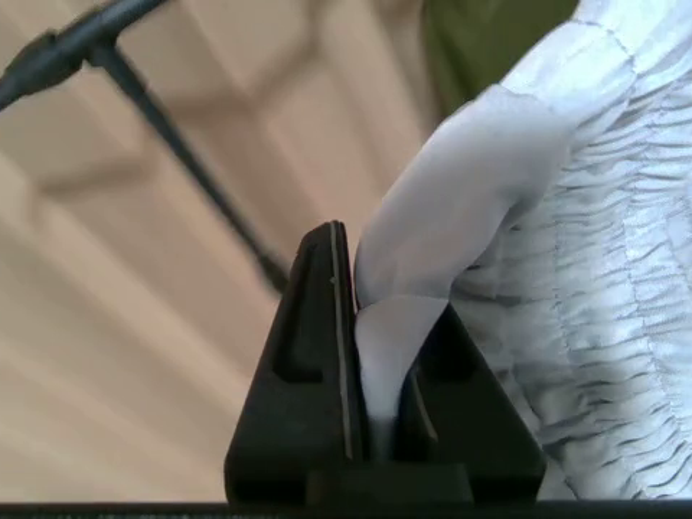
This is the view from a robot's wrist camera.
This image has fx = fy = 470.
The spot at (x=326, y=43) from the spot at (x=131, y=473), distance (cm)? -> roughly 98.0 cm
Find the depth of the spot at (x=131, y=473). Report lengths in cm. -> roughly 102.0 cm
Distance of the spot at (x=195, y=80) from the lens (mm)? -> roughly 580 mm
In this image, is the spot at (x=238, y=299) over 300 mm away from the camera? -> yep
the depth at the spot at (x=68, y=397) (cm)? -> roughly 82.7 cm
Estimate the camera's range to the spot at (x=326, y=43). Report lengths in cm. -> roughly 53.9 cm
